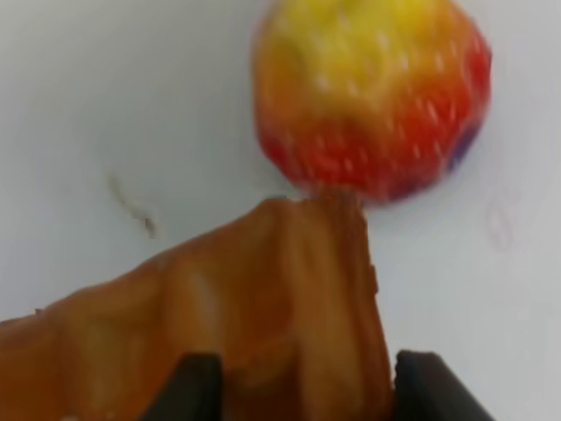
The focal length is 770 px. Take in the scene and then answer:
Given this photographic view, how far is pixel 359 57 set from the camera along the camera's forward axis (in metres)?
0.162

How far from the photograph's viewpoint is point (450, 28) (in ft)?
0.543

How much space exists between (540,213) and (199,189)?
0.331 feet

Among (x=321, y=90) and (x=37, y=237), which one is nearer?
(x=321, y=90)

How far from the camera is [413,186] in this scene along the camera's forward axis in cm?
18.2

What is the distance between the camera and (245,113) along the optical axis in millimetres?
235

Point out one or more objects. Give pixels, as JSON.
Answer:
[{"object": "waffle", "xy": [199, 331]}]

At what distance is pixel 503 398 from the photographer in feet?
0.714

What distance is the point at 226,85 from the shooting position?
9.33 inches

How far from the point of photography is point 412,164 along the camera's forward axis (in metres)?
0.175

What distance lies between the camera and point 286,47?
0.168 m

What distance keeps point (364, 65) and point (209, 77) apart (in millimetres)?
86

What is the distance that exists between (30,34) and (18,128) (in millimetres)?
30

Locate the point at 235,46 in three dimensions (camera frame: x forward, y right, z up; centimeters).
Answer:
(23.7, -1.4, 5.0)

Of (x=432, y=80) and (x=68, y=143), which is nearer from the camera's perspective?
(x=432, y=80)

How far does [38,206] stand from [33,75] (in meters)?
0.042

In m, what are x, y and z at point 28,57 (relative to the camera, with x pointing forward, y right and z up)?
(0.251, -0.081, 0.049)
